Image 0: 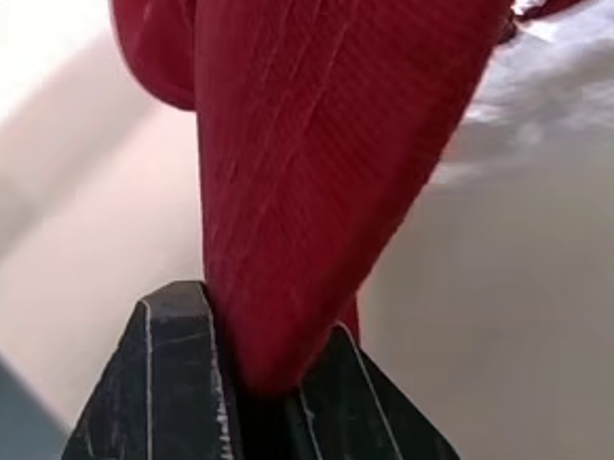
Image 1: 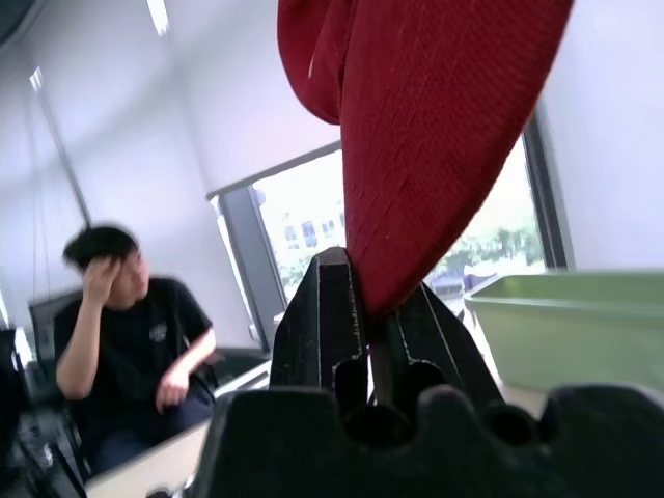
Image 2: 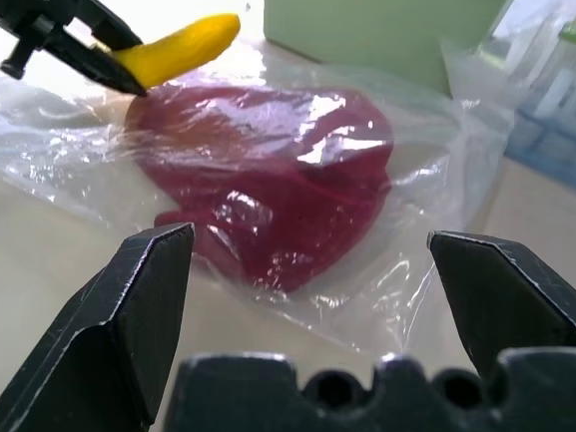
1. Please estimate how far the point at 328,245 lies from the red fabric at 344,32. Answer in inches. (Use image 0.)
about 0.7 inches
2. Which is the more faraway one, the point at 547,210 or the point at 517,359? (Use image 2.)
the point at 547,210
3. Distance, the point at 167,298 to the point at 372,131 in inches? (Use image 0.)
about 1.1 inches
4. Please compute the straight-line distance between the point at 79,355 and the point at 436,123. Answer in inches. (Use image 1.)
about 48.2 inches
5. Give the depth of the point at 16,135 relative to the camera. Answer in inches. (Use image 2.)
about 9.9 inches
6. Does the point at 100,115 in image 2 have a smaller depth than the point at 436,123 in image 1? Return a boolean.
false
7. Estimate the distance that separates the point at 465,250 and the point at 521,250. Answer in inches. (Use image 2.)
about 0.5 inches
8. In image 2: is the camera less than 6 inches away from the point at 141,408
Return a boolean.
true
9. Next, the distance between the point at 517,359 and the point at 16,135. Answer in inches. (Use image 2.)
about 11.7 inches
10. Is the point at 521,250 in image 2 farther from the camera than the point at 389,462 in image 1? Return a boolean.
true
